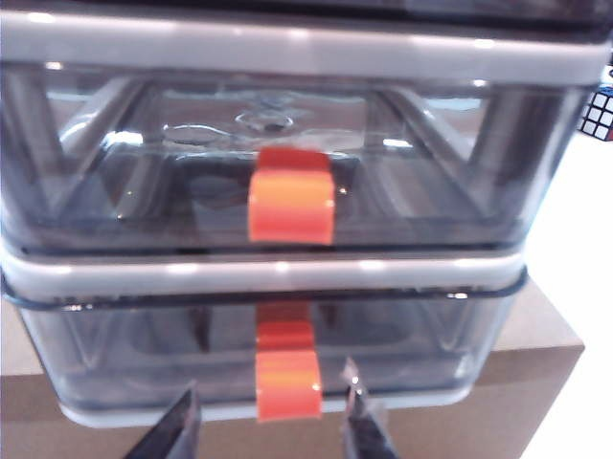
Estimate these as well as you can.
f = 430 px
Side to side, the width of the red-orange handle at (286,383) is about 17 millimetres.
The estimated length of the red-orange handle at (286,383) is 30 millimetres.
